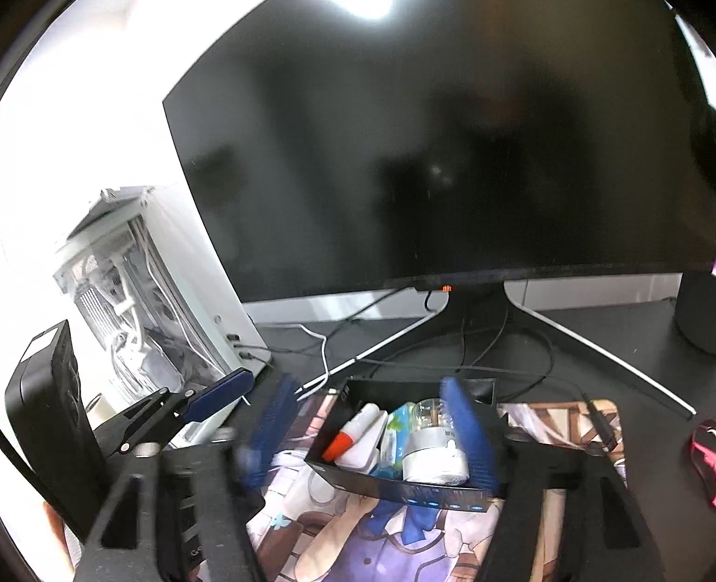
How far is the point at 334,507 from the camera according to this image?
24.9 cm

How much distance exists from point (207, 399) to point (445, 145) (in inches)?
9.82

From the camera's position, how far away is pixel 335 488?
0.27 meters

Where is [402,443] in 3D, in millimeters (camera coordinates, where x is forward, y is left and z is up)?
(262, -45, -158)

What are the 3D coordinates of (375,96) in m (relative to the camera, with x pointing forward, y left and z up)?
(0.190, -0.012, 0.158)

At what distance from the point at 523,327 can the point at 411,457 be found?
0.29 meters

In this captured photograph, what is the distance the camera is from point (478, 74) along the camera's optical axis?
14.9 cm

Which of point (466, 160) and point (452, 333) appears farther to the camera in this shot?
point (452, 333)

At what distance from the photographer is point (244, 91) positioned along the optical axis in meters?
0.23

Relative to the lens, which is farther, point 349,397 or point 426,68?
point 349,397

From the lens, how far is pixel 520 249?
208 mm

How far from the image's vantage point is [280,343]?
2.024ft

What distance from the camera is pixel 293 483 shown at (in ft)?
0.96

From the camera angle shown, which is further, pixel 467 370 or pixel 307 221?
pixel 467 370

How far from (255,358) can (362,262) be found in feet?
1.02

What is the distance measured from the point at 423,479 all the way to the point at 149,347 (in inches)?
18.20

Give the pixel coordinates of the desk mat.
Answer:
[561,418]

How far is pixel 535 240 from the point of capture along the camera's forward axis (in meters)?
0.20
